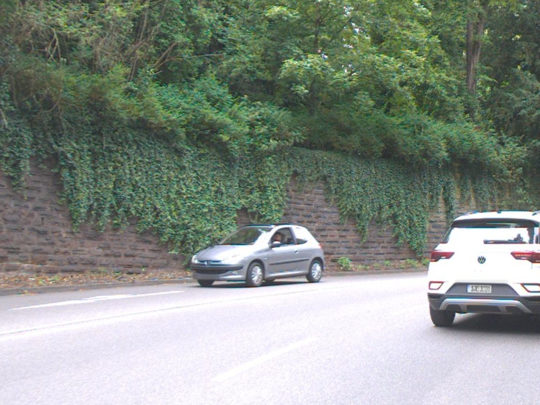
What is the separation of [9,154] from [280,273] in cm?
657

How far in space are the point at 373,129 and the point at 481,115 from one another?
1145 centimetres

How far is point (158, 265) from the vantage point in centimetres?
2334

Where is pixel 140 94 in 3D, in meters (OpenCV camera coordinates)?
(-3.36, -2.68, 23.42)

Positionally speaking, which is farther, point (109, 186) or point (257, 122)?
point (257, 122)

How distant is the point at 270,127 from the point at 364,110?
868 cm

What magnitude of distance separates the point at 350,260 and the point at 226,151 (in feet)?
18.2

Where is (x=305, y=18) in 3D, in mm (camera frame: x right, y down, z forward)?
(1118, -5613, 28300)

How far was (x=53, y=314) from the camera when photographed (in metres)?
13.6

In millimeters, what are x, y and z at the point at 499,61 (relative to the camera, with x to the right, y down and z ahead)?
(10123, -5975, 38404)

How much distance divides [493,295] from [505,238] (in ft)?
2.47

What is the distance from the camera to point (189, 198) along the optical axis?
24084mm

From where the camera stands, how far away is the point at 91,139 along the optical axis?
2181 centimetres

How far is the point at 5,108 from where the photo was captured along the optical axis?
760 inches

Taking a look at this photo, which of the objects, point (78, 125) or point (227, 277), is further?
point (78, 125)

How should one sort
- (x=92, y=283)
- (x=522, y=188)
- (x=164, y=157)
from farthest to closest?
(x=522, y=188) → (x=164, y=157) → (x=92, y=283)

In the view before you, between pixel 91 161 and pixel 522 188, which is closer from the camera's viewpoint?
pixel 91 161

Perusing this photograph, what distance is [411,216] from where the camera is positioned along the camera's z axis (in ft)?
103

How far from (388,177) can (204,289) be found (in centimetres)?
1309

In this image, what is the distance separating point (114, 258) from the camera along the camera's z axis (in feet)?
72.8

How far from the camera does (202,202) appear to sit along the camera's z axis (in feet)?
80.3

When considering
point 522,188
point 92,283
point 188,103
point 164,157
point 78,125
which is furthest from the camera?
point 522,188

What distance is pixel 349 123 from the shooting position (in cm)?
3054
